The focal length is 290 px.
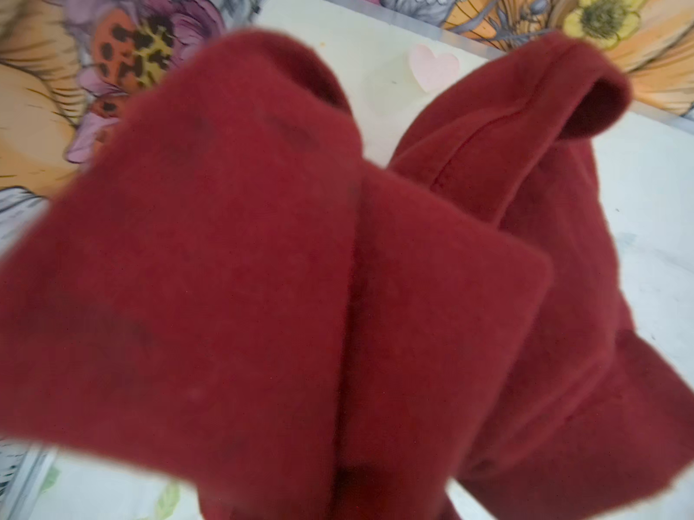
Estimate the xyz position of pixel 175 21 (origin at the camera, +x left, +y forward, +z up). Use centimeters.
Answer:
(16.7, 28.1, 21.8)

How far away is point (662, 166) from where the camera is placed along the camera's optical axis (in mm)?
280

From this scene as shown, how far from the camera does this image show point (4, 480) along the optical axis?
0.848 feet

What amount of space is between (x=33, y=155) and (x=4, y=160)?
1.7cm

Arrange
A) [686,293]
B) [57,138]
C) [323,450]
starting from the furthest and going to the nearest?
[686,293] → [57,138] → [323,450]

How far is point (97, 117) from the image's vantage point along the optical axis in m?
0.244

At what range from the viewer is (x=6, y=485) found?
0.259 meters

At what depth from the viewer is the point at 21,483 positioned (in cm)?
25.8

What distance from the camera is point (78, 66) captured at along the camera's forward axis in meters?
0.218

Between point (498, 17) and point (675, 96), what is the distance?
197 millimetres

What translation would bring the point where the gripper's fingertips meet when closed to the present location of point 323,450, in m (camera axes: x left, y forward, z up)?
(0.005, -0.040, 0.015)

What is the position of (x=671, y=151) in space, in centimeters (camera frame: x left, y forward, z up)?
(-32.2, 28.2, 10.1)

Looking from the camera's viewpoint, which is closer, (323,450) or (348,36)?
(323,450)

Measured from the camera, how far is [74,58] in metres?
0.213

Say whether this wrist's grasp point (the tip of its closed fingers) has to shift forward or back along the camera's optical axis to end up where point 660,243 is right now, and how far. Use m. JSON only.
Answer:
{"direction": "forward", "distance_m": 0.175}

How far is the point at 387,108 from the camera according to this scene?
0.288 meters

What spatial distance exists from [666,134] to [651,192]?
6.2 cm

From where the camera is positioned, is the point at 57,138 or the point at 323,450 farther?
the point at 57,138

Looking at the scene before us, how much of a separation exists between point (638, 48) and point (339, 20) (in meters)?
0.290

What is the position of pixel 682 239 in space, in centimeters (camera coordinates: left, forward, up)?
(-31.8, 27.1, 1.8)

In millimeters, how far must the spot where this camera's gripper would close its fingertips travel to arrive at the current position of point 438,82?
307

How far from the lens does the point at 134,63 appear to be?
0.257m

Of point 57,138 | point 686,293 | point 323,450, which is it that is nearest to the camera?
point 323,450

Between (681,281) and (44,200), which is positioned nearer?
(44,200)

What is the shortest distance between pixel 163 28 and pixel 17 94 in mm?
139

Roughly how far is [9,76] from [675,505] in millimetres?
573

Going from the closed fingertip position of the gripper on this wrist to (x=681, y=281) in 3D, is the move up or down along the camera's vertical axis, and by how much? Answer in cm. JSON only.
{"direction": "up", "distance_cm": 3.0}
